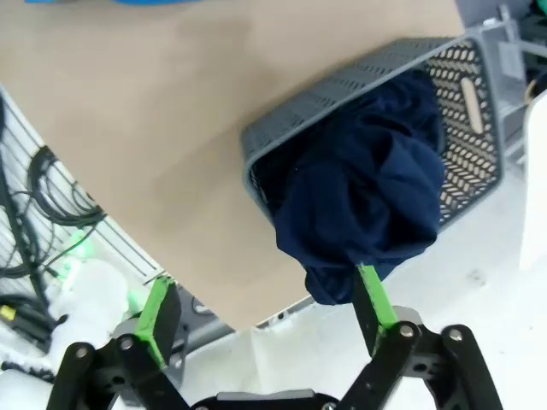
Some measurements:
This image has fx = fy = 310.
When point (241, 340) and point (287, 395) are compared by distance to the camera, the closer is point (287, 395).
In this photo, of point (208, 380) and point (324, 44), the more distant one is point (208, 380).
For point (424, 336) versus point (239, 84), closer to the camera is point (424, 336).
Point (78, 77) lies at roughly 30 centimeters from the camera.
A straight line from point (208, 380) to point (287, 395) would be 180 centimeters long.
